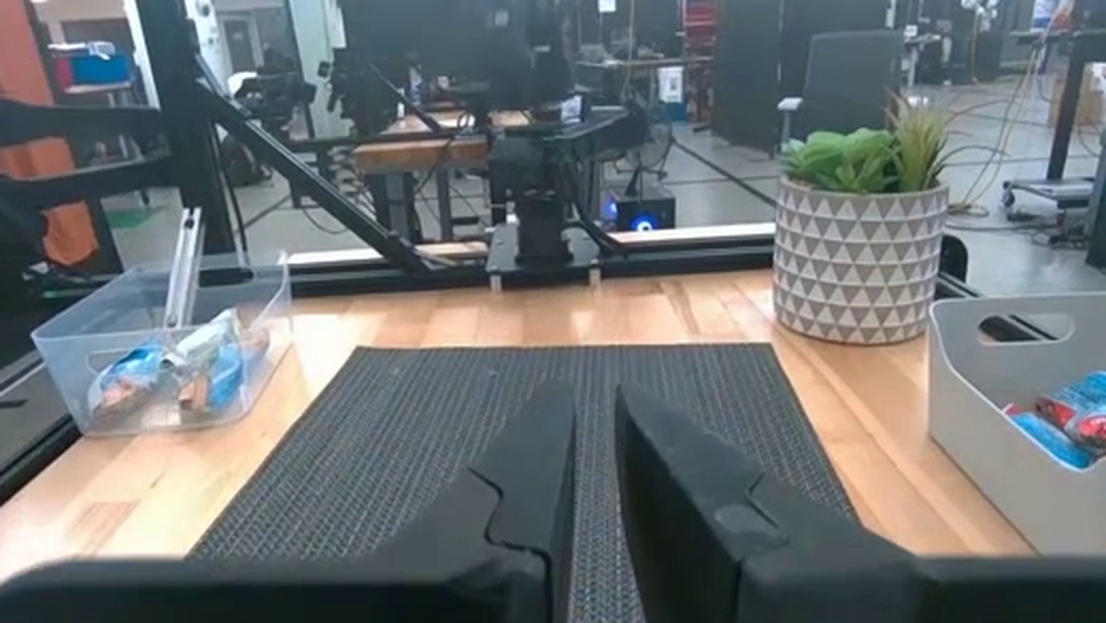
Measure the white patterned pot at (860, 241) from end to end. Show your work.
Physical size ≈ 12.0 cm
Edge pixels: (856, 343), (862, 197)
Size in pixels = sqrt((862 - 856)^2 + (343 - 197)^2) = 146 px
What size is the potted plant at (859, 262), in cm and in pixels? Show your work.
Physical size ≈ 17.2 cm
Edge pixels: (856, 343), (866, 131)
Size in pixels = sqrt((866 - 856)^2 + (343 - 131)^2) = 212 px
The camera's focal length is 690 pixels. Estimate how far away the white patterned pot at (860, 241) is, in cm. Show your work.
Distance from the camera = focal length * physical size / size in pixels = 690 * 12.0 / 146 = 56.7 cm
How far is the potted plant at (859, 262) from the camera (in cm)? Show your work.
Distance from the camera = focal length * physical size / size in pixels = 690 * 17.2 / 212 = 56.0 cm
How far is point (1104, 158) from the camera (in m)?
3.118
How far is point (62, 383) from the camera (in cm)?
47.1
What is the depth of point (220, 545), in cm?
37.7
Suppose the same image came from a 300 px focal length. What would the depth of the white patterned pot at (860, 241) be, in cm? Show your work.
Distance from the camera = focal length * physical size / size in pixels = 300 * 12.0 / 146 = 24.7 cm
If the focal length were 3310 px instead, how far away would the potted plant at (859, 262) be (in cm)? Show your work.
Distance from the camera = focal length * physical size / size in pixels = 3310 * 17.2 / 212 = 268.5 cm
